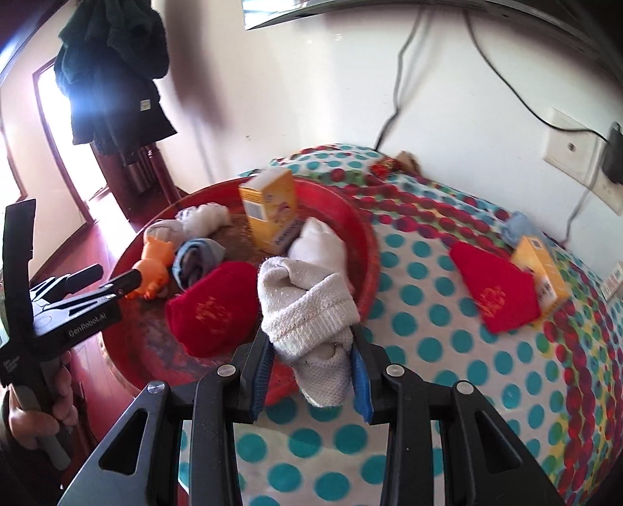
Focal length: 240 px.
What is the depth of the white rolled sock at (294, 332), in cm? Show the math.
True size ~ 3.6 cm
Endpoints: (264, 332), (350, 332)
Apparent size = 350 - 264 = 86 px
Distance from the camera = focal length * true size / apparent size = 240 * 3.6 / 86 = 10.0 cm
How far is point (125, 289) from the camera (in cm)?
16.4
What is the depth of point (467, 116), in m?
0.25
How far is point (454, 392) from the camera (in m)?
0.06
